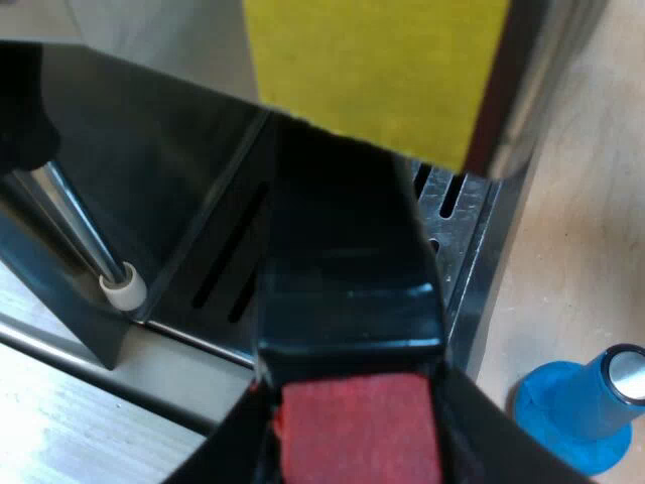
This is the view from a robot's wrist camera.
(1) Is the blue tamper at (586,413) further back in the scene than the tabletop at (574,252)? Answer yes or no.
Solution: no
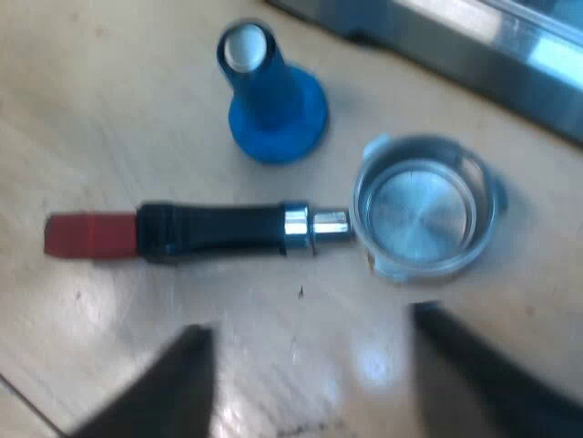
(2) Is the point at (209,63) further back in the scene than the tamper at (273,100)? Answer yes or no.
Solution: yes
